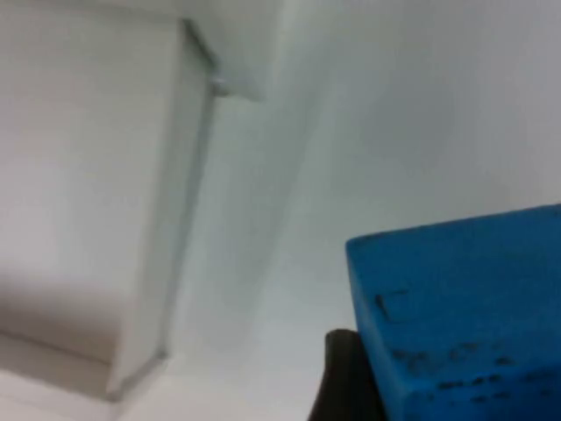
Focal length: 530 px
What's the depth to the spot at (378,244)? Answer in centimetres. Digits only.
9.4
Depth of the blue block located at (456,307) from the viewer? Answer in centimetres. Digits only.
8.1
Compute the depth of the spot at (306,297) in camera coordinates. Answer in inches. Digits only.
11.8
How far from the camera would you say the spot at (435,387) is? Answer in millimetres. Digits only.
73
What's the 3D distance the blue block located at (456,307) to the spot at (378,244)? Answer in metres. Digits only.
0.019
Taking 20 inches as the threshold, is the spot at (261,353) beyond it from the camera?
No
